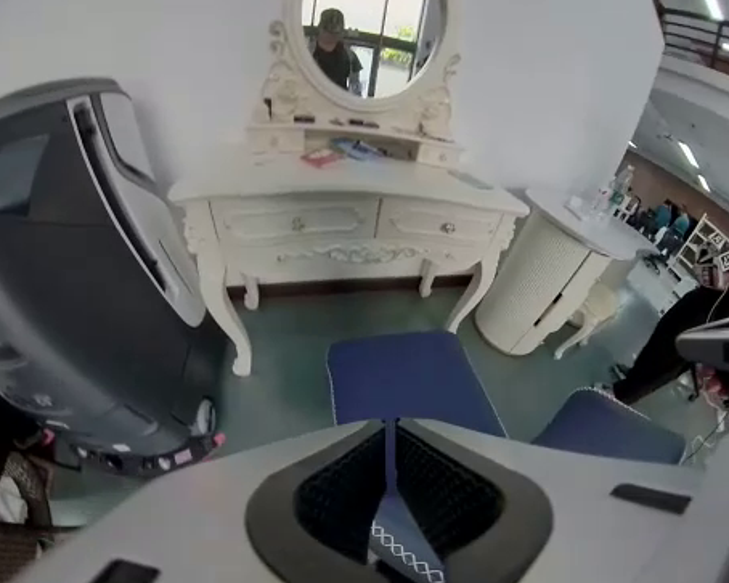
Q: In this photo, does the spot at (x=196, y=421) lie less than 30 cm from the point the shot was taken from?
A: no
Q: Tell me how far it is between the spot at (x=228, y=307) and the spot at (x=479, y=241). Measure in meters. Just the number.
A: 0.809
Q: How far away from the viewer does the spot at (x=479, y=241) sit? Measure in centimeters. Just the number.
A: 70.3
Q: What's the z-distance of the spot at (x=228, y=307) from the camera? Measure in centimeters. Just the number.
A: 71.4
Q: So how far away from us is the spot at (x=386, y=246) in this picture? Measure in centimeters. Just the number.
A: 68.4
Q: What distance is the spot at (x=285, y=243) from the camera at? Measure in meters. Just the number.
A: 0.593
